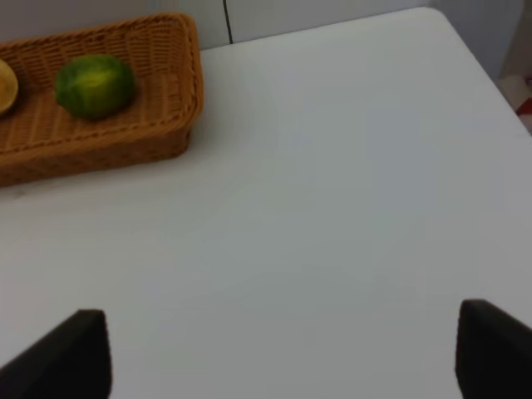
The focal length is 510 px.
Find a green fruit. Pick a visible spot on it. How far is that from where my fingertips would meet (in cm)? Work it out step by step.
Where the fingertips would meet: pixel (278, 326), depth ≈ 12.0 cm
Green fruit: pixel (95, 85), depth ≈ 52.7 cm
Forward = object depth - fingertip depth = 52.7 - 12.0 = 40.7 cm
Right of the fingertips ≈ -18.1 cm
Down from the fingertips ≈ -14.9 cm
Total distance = √(forward² + right² + down²) = √(40.7² + (-18.1)² + (-14.9)²) = 47.0 cm
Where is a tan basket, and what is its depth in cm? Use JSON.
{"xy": [45, 143], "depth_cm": 47.0}
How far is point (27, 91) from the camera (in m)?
0.61
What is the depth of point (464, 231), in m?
0.44
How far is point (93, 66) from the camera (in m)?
0.53
